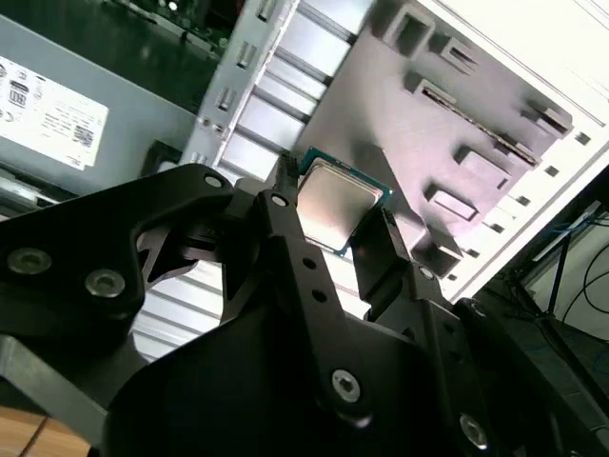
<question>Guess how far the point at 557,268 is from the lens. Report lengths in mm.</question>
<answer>1238 mm</answer>
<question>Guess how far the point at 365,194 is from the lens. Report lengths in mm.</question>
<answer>144 mm</answer>
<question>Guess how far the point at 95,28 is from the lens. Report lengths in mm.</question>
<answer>296 mm</answer>
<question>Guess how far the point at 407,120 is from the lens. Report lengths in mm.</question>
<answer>351 mm</answer>
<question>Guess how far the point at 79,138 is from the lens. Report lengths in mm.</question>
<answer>204 mm</answer>
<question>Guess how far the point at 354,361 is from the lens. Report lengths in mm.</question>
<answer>69 mm</answer>
